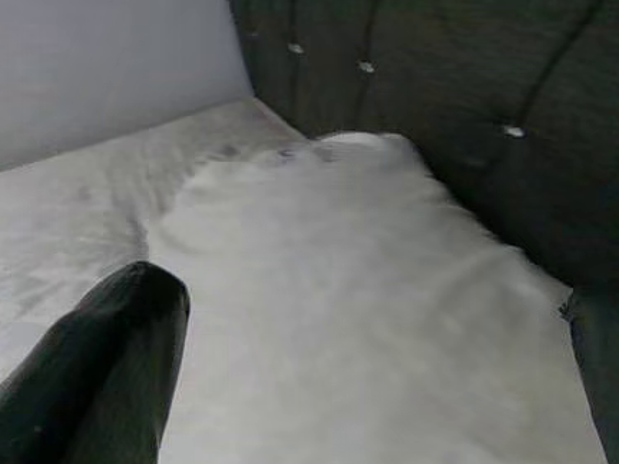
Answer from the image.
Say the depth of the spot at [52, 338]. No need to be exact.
7 cm
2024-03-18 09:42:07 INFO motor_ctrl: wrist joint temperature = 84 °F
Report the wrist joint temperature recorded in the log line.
84 °F
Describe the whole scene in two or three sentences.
A pale, soft, pillow-like object lies on a light, wrinkled surface, against a dark upholstered panel with shiny buttons. A plain greyish wall is at the upper left. Two dark gripper fingers reach in from the lower left and right edges.
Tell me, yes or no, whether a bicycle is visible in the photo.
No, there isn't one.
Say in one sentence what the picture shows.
The picture shows a robot gripper's dark fingers over a pale, soft, pillow-like object beside a dark, buttoned panel that looks like a headboard.
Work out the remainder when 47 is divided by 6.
5
